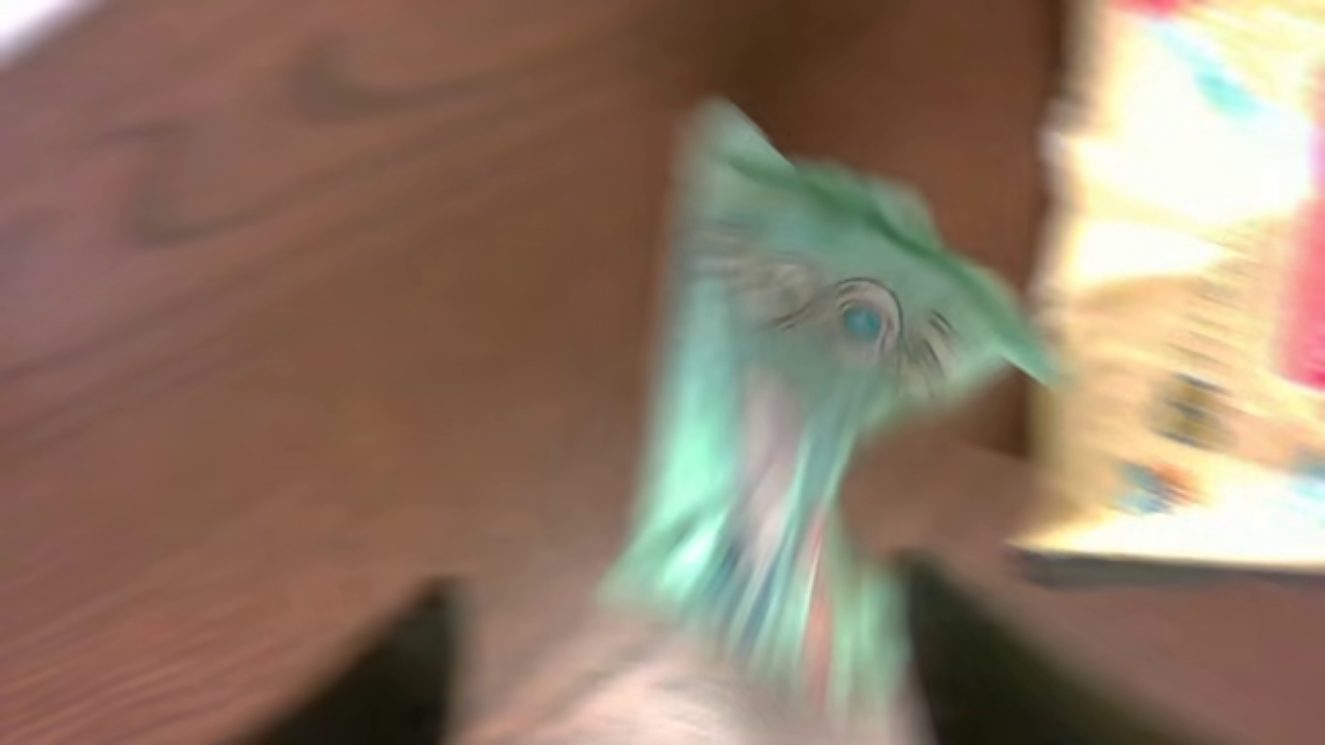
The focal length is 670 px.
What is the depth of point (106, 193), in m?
0.275
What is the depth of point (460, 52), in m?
0.249
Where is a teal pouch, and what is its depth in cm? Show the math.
Position in the image: (843, 328)
Edge pixels: (689, 626), (900, 187)
Span in pixels = sqrt((900 - 689)^2 + (626 - 187)^2) = 487 px
Physical span: about 17.7 cm
Depth = focal length * physical span / span in pixels = 670 * 17.7 / 487 = 24.4 cm
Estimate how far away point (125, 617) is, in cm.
29.2
